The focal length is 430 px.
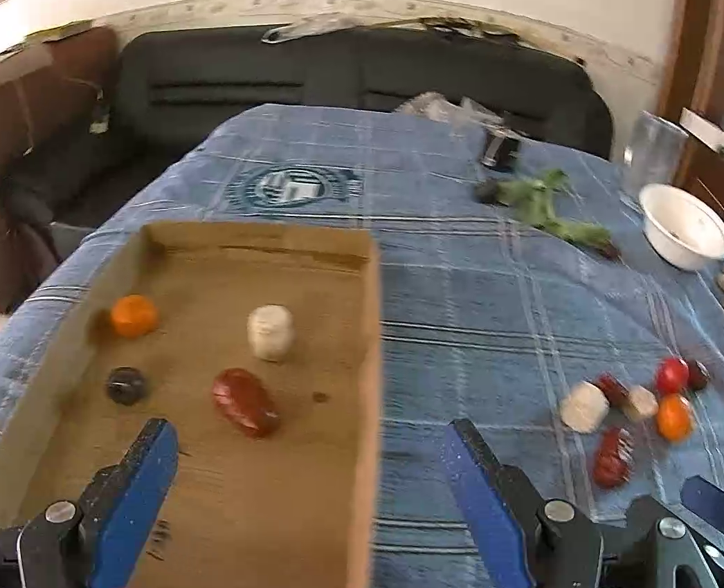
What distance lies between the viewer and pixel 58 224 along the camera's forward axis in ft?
3.432

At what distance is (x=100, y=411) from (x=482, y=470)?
9.47 inches

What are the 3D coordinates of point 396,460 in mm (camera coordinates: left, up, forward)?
(-22, -97, 236)

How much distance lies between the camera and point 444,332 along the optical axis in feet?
1.058

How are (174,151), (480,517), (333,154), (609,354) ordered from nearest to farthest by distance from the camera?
(480,517), (609,354), (333,154), (174,151)

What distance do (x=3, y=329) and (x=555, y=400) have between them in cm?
44.6

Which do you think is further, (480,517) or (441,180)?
(441,180)

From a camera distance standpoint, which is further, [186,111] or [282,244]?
[186,111]

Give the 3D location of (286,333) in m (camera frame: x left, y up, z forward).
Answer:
(0.048, -0.026, 0.271)

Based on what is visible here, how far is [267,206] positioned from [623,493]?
0.419 m

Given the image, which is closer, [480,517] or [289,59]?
[480,517]

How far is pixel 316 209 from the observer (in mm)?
441

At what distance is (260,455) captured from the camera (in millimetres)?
223

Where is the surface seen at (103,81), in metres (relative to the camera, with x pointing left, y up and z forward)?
(1.009, 0.879, 1.329)

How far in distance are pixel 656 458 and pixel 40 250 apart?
1.618 metres

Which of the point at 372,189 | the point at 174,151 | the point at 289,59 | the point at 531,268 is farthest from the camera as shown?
the point at 174,151

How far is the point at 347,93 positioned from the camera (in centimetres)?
128.0

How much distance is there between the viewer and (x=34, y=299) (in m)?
0.294

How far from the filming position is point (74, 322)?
0.242 metres

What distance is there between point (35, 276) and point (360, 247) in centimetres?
149.6

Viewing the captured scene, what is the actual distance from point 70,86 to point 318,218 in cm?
146.1

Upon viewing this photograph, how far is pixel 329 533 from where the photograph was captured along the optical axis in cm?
19.4

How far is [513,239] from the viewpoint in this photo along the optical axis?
16.59 inches
